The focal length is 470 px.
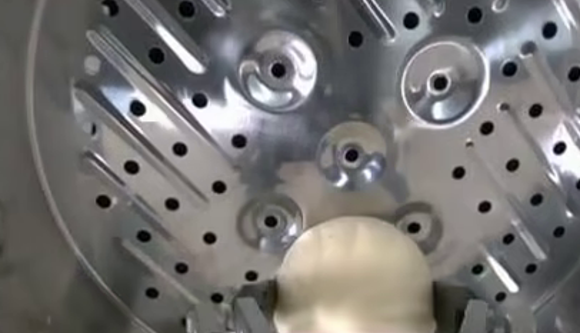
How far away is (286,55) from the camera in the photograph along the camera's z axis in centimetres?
20.4

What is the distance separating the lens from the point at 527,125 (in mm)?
213

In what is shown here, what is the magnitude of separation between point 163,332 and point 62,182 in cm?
9.6

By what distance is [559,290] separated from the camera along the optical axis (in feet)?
0.78

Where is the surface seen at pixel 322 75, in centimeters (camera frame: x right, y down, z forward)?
(1.5, -4.0, 20.7)

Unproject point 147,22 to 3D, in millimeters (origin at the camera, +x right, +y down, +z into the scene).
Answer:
(-58, -59, 200)

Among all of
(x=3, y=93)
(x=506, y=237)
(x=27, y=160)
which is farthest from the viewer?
(x=506, y=237)

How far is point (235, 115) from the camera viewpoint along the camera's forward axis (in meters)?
0.21

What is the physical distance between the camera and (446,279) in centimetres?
24.3

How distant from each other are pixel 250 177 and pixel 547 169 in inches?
5.75

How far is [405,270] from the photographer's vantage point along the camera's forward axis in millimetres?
222

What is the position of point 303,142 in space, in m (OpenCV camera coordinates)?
(0.007, -0.011, 0.218)

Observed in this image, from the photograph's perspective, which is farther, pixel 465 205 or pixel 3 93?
pixel 465 205

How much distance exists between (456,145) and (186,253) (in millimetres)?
144

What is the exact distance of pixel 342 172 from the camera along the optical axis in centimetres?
22.3

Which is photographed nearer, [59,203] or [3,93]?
[3,93]

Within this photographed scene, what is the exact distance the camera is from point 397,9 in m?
0.20

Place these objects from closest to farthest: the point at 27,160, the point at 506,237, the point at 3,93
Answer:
1. the point at 3,93
2. the point at 27,160
3. the point at 506,237

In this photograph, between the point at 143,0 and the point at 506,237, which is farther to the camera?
the point at 506,237

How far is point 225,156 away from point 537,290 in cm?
18.1

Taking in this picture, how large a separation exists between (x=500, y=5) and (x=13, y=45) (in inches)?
7.74

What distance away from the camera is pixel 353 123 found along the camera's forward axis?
21.5cm

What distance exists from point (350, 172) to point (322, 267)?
0.159 feet
